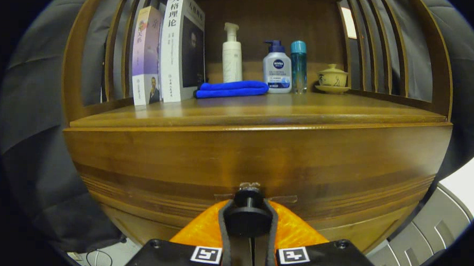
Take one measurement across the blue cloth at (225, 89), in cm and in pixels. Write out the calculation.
Physical size ≈ 13.0 cm
Endpoints: (196, 91), (268, 87)
Apparent size = √((268 - 196)² + (91 - 87)²) = 72 px
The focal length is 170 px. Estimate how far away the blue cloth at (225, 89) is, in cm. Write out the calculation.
Depth = focal length · physical size / apparent size = 170 · 13.0 / 72 = 30.7 cm
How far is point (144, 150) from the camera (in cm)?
13.3
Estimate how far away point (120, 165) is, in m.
0.141
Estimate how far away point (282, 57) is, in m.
0.326
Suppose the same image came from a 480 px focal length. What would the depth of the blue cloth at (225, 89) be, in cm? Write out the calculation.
Depth = focal length · physical size / apparent size = 480 · 13.0 / 72 = 86.7 cm
